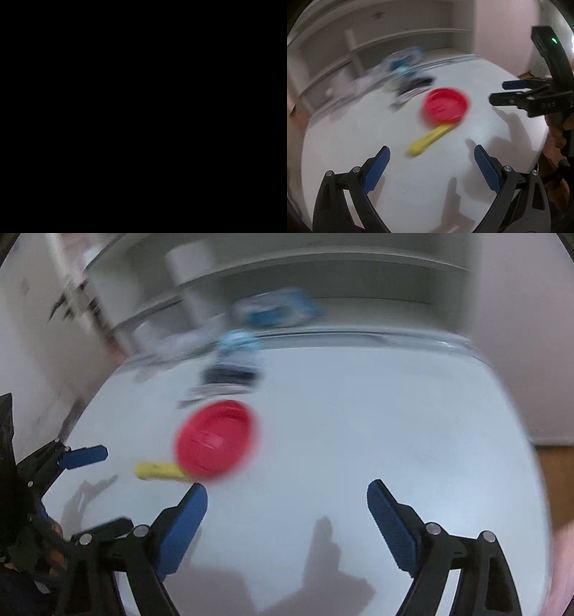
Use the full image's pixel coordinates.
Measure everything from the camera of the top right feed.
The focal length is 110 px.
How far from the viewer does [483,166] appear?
8.4cm

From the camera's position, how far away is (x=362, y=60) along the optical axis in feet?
1.15

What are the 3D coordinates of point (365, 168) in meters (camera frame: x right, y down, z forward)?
(-0.051, 0.040, 0.068)

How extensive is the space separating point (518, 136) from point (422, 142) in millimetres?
185

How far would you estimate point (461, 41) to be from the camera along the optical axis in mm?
448

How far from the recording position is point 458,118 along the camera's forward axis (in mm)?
181

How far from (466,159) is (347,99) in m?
0.35

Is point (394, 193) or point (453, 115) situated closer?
point (394, 193)

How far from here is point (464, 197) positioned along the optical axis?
11.3 centimetres

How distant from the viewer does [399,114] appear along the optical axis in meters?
0.21

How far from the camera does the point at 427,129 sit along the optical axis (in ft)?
0.62

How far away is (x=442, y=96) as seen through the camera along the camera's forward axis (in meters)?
0.22

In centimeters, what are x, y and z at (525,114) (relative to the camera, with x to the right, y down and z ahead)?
(23.5, -0.6, 19.9)

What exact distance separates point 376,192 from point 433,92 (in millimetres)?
200

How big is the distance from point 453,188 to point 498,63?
1261mm

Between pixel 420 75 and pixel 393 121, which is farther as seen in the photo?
pixel 420 75

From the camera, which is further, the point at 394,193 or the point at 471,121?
the point at 471,121

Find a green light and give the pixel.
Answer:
(554, 40)

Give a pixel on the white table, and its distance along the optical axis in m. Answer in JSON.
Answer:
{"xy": [394, 179], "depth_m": 0.133}
